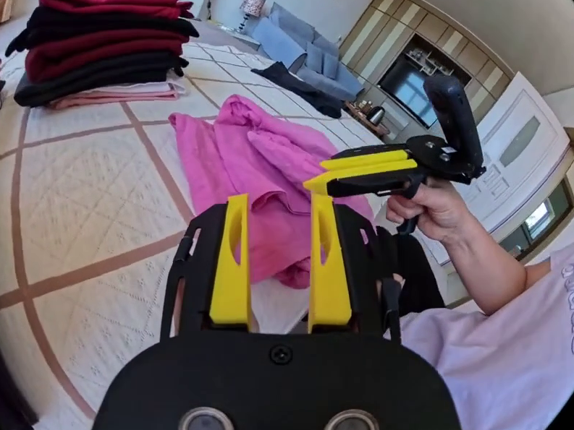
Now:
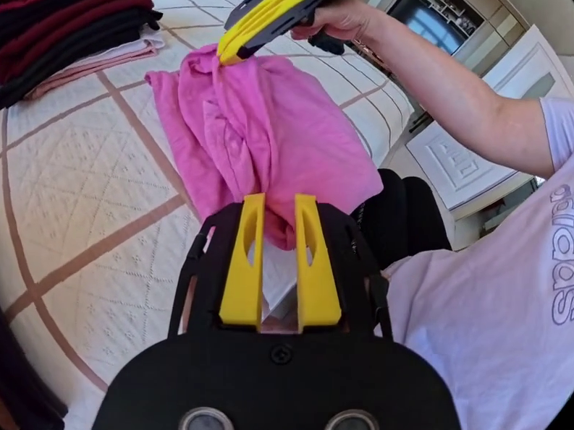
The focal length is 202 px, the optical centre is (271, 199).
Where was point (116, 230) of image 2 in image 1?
[124, 252]
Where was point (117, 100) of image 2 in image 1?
[139, 133]
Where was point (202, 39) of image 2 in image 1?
[218, 92]
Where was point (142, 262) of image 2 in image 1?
[146, 287]
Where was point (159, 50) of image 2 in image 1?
[180, 96]
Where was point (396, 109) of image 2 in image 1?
hidden
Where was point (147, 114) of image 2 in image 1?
[166, 151]
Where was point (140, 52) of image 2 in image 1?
[163, 93]
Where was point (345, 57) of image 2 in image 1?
[342, 121]
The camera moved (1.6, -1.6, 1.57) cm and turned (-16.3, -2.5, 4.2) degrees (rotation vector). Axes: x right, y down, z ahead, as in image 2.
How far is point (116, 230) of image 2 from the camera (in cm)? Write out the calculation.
In image 1: (124, 252)
Lens distortion: too large to triangulate
Estimated depth ≈ 14.5 cm
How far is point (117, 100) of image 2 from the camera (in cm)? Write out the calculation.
In image 1: (139, 133)
Lens distortion: too large to triangulate
Estimated depth ≈ 19.7 cm
